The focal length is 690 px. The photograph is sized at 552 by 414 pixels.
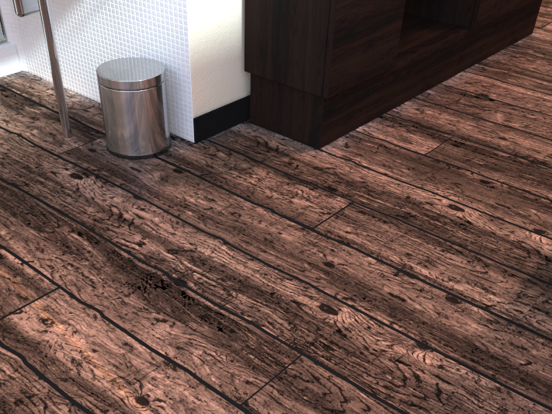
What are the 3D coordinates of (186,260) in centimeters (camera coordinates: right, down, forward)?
(-24, 14, 182)

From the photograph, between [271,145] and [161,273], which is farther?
[271,145]

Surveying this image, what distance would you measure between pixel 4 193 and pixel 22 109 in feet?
2.08

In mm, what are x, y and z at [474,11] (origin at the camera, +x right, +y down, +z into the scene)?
(825, -811, 2890)

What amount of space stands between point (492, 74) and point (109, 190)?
182 centimetres

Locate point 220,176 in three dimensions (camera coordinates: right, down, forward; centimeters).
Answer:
(-18, -10, 221)

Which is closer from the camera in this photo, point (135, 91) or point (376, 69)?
point (135, 91)

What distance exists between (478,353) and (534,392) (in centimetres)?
15

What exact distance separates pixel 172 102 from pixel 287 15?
1.63ft

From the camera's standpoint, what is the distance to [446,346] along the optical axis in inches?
62.2

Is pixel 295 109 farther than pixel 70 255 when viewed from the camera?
Yes

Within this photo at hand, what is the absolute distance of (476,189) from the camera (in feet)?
7.17

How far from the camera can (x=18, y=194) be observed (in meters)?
2.08

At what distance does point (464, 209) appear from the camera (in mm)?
2085

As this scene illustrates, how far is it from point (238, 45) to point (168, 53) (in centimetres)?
25

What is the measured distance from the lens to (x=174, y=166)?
2257 mm

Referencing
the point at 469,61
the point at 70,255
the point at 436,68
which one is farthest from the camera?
the point at 469,61

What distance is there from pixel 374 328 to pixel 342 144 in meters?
0.95

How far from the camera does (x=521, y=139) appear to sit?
98.7 inches

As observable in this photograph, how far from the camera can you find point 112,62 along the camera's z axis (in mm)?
2254

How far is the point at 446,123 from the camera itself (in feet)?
8.56

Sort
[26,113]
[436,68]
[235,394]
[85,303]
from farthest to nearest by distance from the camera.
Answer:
[436,68] → [26,113] → [85,303] → [235,394]

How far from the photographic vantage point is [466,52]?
3024mm
